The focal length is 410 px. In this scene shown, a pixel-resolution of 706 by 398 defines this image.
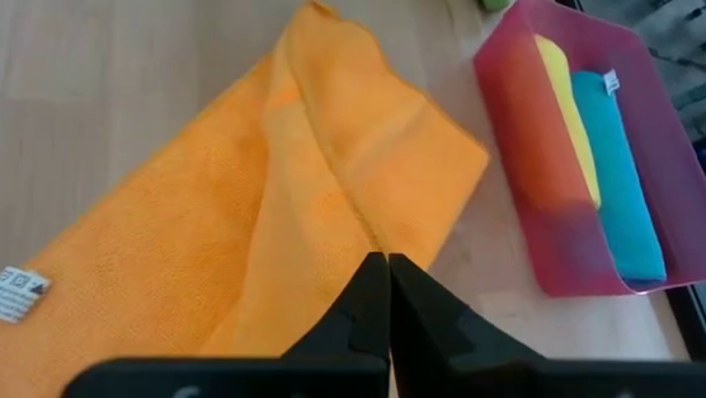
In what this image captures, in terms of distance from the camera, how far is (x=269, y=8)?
0.306m

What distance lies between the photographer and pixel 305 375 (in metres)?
0.034

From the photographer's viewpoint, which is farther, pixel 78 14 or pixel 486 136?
pixel 486 136

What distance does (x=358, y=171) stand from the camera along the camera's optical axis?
267mm

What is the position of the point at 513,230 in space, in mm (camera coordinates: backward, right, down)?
(-336, 132, 26)

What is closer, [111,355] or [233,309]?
[111,355]

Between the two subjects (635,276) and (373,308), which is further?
(635,276)

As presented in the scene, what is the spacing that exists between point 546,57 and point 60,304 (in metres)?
0.381

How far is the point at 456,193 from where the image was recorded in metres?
0.311

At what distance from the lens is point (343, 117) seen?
11.00 inches

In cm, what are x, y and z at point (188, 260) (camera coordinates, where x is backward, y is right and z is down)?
(-21.8, -8.8, 3.2)

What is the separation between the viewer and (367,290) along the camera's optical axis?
0.082 metres

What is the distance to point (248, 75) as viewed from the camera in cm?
27.6

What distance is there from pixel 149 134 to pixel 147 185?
3.2cm

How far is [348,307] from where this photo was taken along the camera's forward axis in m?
0.074

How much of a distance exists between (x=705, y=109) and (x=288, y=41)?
342.8 cm

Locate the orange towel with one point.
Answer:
[371, 237]

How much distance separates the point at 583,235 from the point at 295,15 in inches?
10.40
